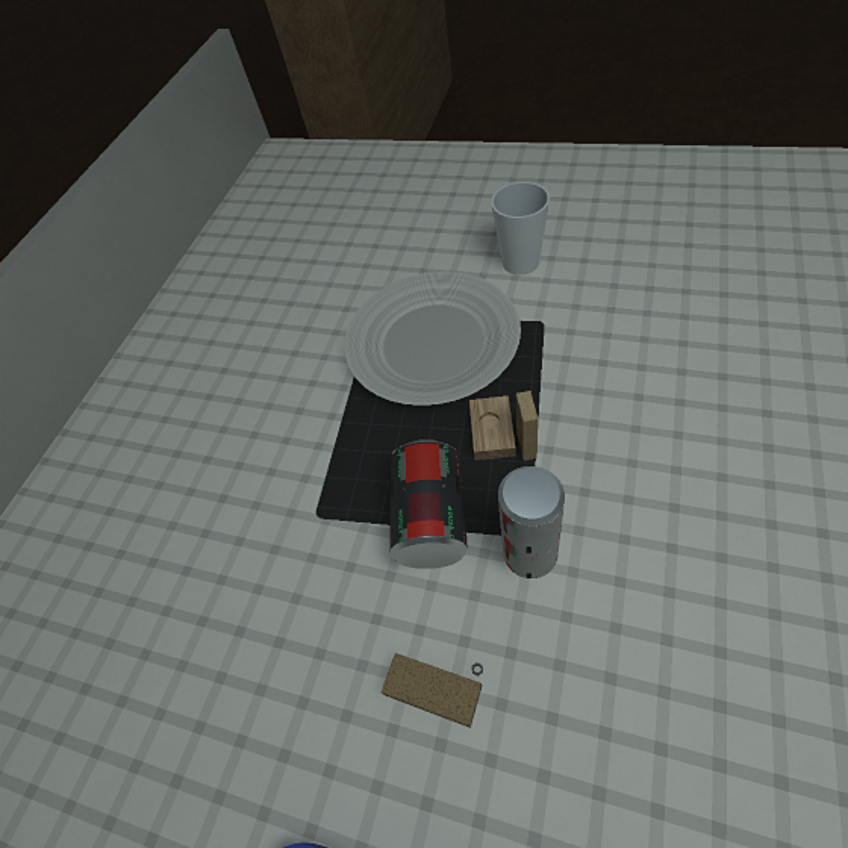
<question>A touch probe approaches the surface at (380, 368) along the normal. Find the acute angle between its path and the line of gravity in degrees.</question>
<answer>19</answer>
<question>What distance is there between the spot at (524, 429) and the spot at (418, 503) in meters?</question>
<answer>0.132</answer>
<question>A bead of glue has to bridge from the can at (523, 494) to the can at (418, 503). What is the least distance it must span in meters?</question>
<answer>0.033</answer>
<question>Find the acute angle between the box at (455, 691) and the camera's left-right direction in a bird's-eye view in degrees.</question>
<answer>20</answer>
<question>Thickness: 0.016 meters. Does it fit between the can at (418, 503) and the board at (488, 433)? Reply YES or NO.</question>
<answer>YES</answer>
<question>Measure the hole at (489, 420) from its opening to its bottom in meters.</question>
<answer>0.007</answer>
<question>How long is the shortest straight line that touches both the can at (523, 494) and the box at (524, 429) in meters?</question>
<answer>0.079</answer>
